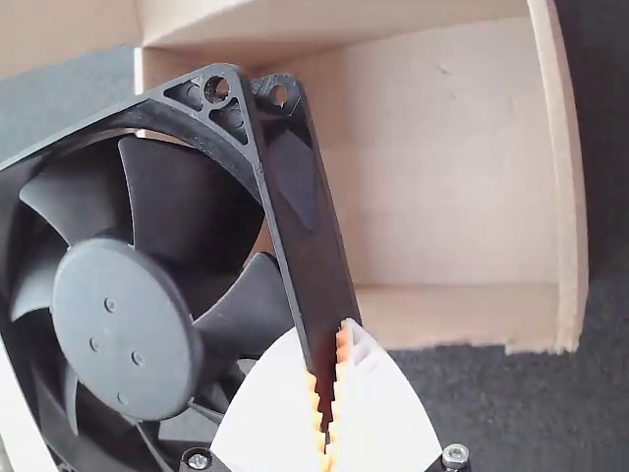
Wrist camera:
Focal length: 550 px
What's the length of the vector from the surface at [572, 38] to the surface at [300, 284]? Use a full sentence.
The estimated distance from the surface at [300, 284] to the surface at [572, 38] is 17.6 centimetres.
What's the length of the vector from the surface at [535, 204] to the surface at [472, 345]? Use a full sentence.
The estimated distance from the surface at [472, 345] to the surface at [535, 204] is 7.6 centimetres.
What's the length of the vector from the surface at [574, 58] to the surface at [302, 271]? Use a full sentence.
The estimated distance from the surface at [302, 271] to the surface at [574, 58] is 16.8 centimetres.
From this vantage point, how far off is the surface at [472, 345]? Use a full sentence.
The surface at [472, 345] lies at roughly 25.4 centimetres from the camera.
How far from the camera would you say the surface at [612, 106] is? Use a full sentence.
The estimated depth of the surface at [612, 106] from the camera is 20.3 centimetres.
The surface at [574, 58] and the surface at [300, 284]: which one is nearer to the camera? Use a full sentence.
Looking at the surface at [574, 58] and the surface at [300, 284], the camera sits closer to the surface at [300, 284].
